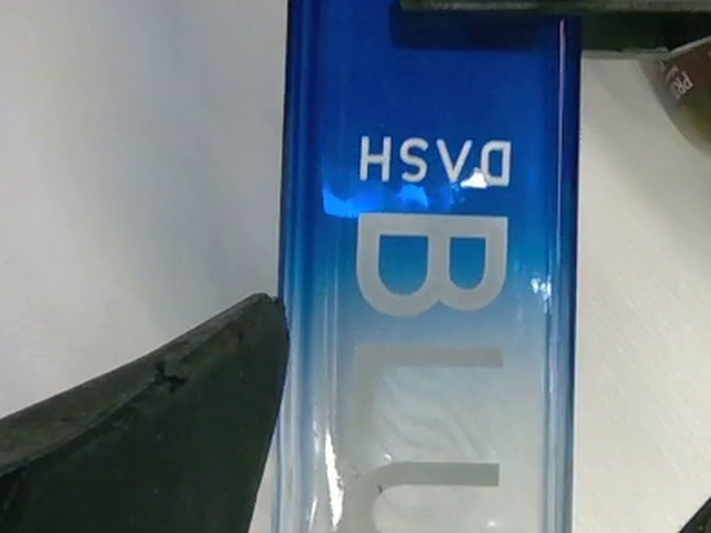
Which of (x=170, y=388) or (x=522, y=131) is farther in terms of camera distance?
(x=522, y=131)

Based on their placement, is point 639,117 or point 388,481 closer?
point 388,481

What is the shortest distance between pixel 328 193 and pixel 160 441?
0.063 m

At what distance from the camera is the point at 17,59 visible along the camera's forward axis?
0.313 meters

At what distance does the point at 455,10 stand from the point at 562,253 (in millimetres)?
51

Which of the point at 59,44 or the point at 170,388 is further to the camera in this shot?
the point at 59,44

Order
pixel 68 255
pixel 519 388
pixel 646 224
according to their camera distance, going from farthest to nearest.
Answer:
pixel 646 224 → pixel 68 255 → pixel 519 388

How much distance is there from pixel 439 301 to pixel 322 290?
0.87 inches

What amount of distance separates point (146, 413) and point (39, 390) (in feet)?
0.668

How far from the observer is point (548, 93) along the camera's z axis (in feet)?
0.492

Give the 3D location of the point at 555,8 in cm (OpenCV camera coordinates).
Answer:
(3.8, -5.0, 14.5)

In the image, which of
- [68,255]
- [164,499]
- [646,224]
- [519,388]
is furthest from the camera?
[646,224]

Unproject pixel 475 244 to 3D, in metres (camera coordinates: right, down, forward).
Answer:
(0.024, -0.004, 0.152)

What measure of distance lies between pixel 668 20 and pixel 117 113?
0.205 metres

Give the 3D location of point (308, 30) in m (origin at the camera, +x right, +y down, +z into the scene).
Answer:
(-0.009, -0.046, 0.154)

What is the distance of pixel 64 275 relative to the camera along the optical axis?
0.975ft

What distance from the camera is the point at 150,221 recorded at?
0.305 meters

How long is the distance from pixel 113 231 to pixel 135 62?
6.7cm

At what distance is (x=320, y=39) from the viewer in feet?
0.504

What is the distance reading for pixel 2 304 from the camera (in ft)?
0.961

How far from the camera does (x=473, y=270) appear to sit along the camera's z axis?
0.152 meters

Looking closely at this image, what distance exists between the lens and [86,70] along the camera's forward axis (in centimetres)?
31.6

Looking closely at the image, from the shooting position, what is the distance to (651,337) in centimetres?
32.0
